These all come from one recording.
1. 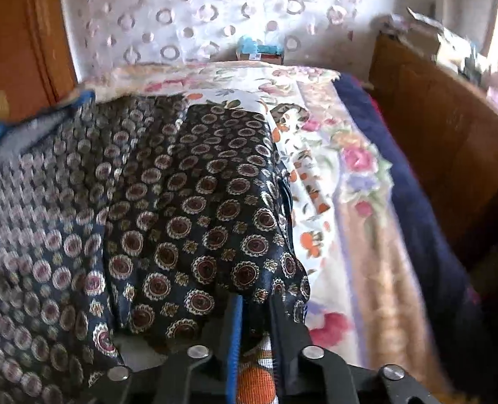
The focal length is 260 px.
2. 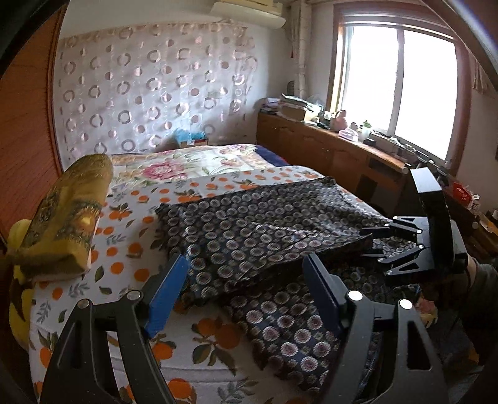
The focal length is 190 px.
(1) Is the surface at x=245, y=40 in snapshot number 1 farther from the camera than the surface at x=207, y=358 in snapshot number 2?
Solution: yes
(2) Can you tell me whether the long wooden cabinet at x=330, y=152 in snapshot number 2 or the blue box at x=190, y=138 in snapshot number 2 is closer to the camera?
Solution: long wooden cabinet
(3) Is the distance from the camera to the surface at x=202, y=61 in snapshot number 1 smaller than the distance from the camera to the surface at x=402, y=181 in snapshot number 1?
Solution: no
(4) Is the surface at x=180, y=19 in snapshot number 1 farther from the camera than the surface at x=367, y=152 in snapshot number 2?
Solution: yes
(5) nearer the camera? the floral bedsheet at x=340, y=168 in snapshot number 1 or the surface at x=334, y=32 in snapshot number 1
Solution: floral bedsheet at x=340, y=168 in snapshot number 1
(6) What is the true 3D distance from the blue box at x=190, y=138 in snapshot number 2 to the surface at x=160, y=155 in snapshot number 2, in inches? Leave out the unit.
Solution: 26.2
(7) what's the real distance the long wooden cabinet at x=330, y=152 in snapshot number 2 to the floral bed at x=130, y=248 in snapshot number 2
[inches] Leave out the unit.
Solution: 67.4
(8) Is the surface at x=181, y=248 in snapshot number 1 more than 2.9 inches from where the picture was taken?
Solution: yes
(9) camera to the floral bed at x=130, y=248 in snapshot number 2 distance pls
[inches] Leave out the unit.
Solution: 9.8
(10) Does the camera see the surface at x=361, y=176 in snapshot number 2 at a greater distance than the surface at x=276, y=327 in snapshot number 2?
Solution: yes
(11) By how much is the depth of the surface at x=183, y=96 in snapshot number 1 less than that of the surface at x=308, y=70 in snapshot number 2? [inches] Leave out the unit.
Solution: 57.8
